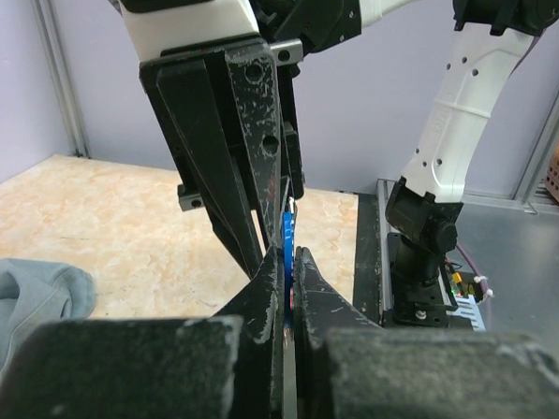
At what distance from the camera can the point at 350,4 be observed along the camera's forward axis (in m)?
0.255

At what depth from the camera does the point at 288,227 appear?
0.127m

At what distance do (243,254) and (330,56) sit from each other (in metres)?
0.627

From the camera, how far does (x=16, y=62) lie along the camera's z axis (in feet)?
2.411

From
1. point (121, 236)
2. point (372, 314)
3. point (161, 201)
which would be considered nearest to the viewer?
point (372, 314)

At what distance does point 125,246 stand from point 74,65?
0.499 metres

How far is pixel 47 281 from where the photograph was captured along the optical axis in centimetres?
46.2

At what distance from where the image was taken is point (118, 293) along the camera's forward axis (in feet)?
1.629

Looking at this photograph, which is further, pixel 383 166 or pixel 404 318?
pixel 383 166

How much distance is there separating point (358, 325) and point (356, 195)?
69.6 centimetres

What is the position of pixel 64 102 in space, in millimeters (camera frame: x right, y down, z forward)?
(-499, -249, 854)

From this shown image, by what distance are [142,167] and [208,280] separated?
40.8cm

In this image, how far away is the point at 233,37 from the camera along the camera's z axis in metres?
0.161

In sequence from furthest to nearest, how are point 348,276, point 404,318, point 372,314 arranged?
point 348,276
point 372,314
point 404,318

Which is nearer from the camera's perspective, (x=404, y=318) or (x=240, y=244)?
(x=240, y=244)

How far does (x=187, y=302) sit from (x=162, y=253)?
117 mm

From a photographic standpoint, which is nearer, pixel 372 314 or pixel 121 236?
pixel 372 314

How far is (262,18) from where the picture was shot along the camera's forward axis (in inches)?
9.21

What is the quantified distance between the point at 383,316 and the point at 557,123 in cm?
51.5

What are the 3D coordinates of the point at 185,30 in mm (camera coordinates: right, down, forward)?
(-40, -78, 158)

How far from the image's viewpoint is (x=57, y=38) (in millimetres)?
788

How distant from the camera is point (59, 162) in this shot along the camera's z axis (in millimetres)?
833

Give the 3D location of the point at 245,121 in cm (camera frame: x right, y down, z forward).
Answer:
(-1.5, -4.0, 16.5)
